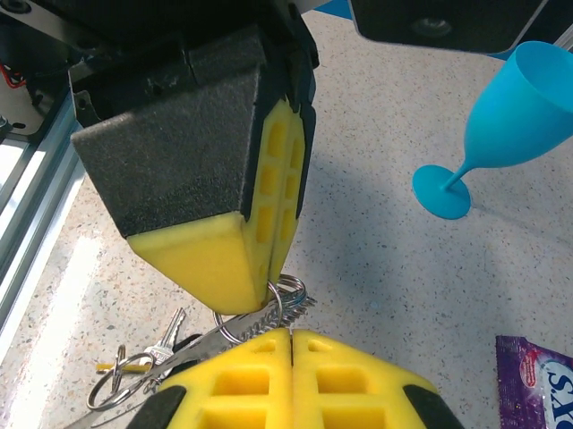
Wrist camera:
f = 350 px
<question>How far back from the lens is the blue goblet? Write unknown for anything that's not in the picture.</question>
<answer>Approx. 280 mm</answer>
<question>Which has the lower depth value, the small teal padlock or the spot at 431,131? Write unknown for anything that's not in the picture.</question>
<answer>unknown</answer>
